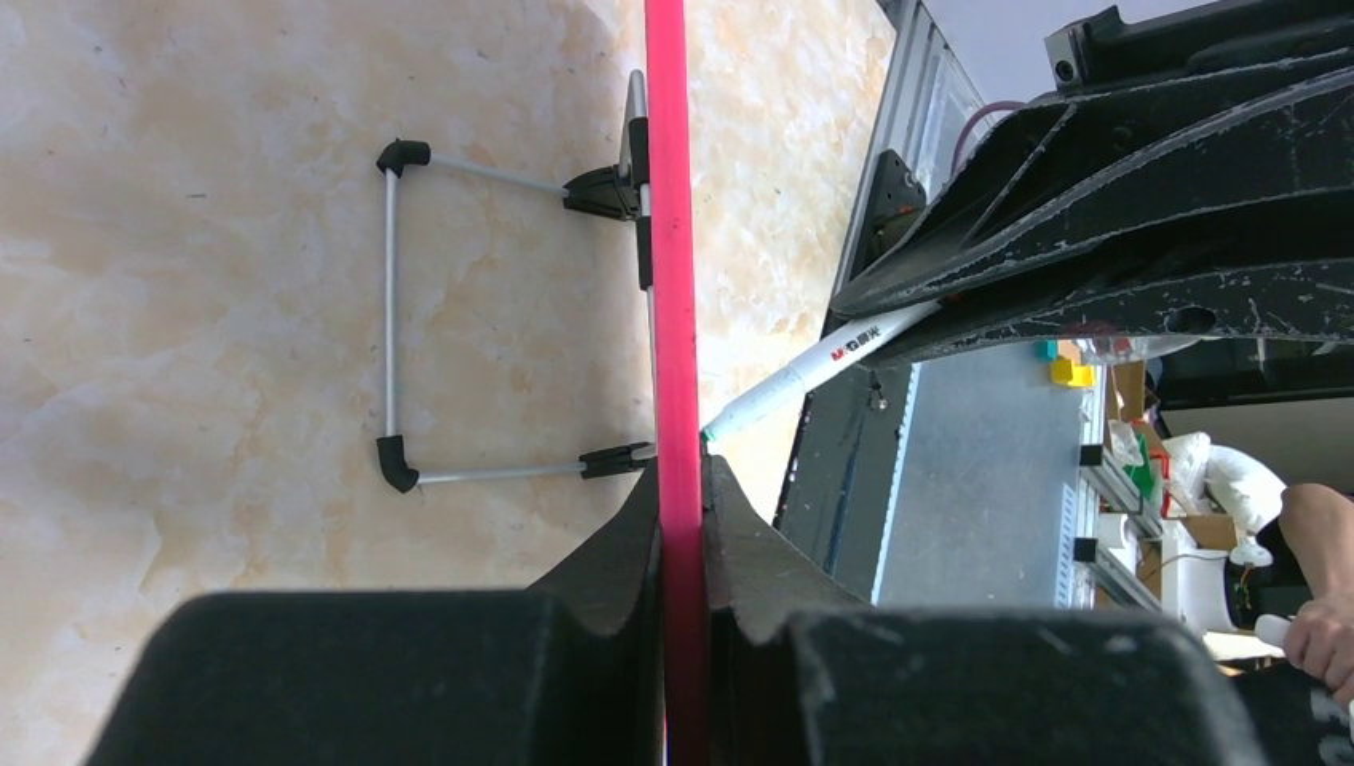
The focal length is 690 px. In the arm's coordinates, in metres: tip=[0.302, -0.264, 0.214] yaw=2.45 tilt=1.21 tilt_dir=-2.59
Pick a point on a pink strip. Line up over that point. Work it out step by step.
Pink strip: at (679, 394)
Spot straight below the gripper: (389, 503)
Gap right in the picture ≈ -0.031 m, ignoring height (the point only appears right of the landing spot because of the viewpoint)
Gap up in the picture ≈ 0.008 m
Picture right, in the arm's axes = (cos(yaw), sin(yaw)) = (cos(2.45), sin(2.45)) = (-0.770, 0.638)
Picture up, in the arm's axes = (-sin(yaw), cos(yaw)) = (-0.638, -0.770)
Move = gap right * picture right + gap up * picture up = -0.031 * (-0.770, 0.638) + 0.008 * (-0.638, -0.770) = (0.019, -0.026) m
Target = tip + move = (0.302, -0.264) + (0.019, -0.026) = (0.321, -0.290) m
Distance to move = sqrt(0.019^2 + (-0.026)^2) = 0.032 m
Lined up to begin with (within 0.02 m)? 0.032 >= 0.02, so no
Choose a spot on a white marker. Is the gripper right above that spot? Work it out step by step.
White marker: at (858, 339)
Spot straight below the gripper: (389, 503)
Gap right in the picture ≈ 0.053 m
Gap up in the picture ≈ 0.038 m
Picture right, in the arm's axes = (cos(yaw), sin(yaw)) = (cos(2.45), sin(2.45)) = (-0.770, 0.638)
Picture up, in the arm's axes = (-sin(yaw), cos(yaw)) = (-0.638, -0.770)
Move = gap right * picture right + gap up * picture up = 0.053 * (-0.770, 0.638) + 0.038 * (-0.638, -0.770) = (-0.065, 0.005) m
Target = tip + move = (0.302, -0.264) + (-0.065, 0.005) = (0.237, -0.259) m
Distance to move = sqrt((-0.065)^2 + 0.005^2) = 0.065 m
Lined up (within 0.02 m)? 0.065 >= 0.02, so no
